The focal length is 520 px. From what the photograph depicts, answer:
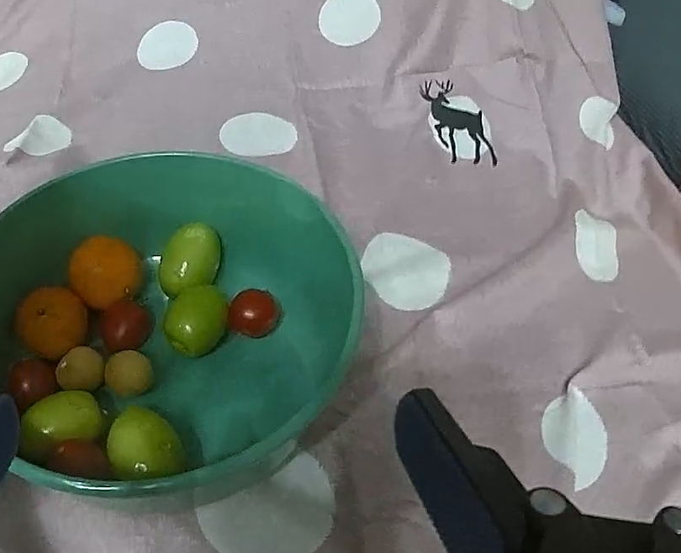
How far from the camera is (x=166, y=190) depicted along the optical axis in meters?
0.294

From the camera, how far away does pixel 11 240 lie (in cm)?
24.5

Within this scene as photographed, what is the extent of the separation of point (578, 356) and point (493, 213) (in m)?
0.143

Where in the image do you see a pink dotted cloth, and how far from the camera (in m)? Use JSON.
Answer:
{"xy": [226, 43], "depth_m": 0.506}

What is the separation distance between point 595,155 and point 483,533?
0.511 metres

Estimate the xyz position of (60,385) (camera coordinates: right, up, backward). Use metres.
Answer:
(-0.144, -0.060, -0.238)

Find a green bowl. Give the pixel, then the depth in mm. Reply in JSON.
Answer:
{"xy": [327, 244], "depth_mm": 257}

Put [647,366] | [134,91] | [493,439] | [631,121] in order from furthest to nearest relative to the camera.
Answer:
[631,121] → [134,91] → [647,366] → [493,439]

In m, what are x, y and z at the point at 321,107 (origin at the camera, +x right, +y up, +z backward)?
(-0.014, 0.159, -0.472)

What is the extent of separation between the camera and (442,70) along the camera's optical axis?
0.489 metres

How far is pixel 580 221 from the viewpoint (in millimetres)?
412

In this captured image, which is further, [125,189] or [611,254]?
[611,254]

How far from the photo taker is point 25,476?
14.9cm

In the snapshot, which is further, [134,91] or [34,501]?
[134,91]

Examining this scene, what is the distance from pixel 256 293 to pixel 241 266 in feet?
0.101

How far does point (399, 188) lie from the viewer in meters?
0.418

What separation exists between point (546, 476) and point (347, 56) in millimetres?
424

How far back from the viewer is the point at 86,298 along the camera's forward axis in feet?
0.882

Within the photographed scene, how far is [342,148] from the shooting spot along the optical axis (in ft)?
1.437
